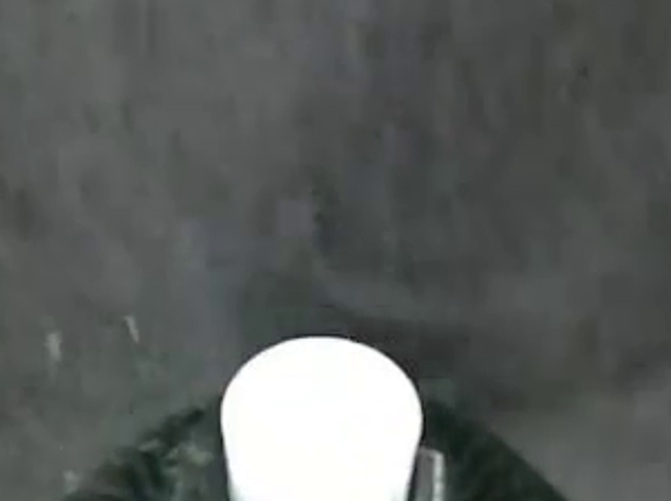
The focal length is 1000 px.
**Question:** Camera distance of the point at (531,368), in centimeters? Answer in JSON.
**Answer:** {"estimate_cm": 11.9}

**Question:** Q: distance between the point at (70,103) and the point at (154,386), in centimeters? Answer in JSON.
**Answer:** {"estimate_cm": 4.3}

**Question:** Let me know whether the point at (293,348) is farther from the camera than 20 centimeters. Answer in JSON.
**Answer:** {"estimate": false}

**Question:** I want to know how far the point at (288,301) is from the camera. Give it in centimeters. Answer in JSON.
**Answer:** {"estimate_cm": 11.5}

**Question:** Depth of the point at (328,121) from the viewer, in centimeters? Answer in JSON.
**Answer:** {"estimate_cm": 9.7}

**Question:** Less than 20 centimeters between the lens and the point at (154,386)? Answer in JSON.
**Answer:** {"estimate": true}

